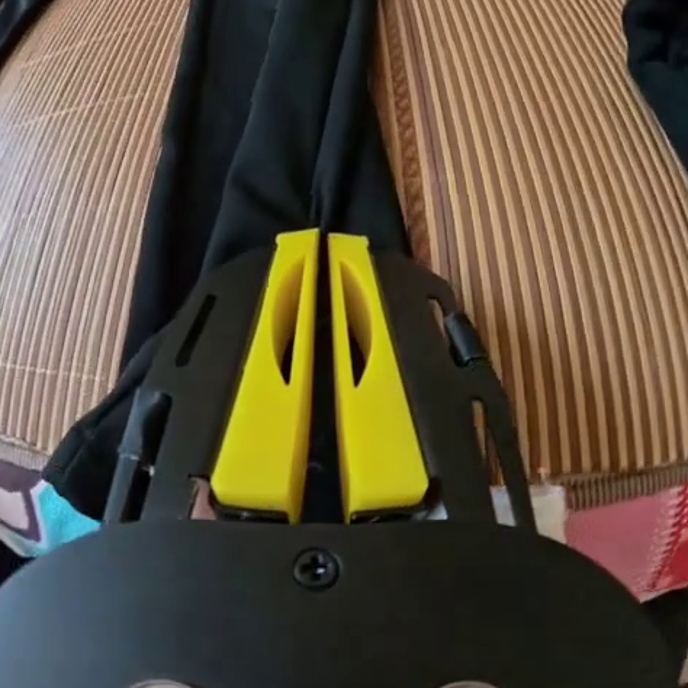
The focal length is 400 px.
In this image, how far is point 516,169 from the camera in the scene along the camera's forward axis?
18.5cm

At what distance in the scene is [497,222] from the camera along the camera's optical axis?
0.181 m

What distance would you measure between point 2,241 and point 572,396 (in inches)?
13.88

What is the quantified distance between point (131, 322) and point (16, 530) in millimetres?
155

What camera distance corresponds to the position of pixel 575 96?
186mm

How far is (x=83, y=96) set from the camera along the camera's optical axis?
0.769 ft

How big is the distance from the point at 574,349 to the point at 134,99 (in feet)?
1.020

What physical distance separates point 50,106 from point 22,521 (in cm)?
31.1

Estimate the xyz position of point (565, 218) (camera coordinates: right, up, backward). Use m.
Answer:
(0.110, 0.057, -0.177)

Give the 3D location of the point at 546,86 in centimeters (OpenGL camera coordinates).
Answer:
(12.4, 14.4, -19.0)

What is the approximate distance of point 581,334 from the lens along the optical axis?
16.7 centimetres

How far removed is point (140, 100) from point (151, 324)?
16.9 cm

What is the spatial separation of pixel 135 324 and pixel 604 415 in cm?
22.3

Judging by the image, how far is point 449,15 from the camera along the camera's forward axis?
0.208 metres

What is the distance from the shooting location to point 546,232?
6.98 inches

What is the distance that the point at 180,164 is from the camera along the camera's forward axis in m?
0.200

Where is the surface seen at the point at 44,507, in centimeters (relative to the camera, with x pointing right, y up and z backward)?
(-15.9, -9.8, -17.9)

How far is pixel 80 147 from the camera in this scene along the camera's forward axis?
221 millimetres
